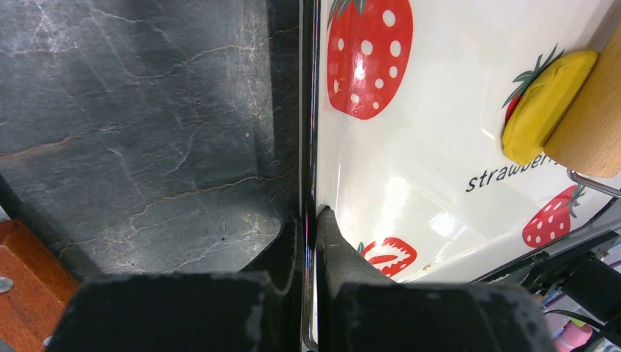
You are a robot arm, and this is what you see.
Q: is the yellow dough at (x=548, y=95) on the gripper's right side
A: Yes
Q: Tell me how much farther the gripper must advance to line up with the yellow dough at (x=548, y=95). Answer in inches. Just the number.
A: 2.6
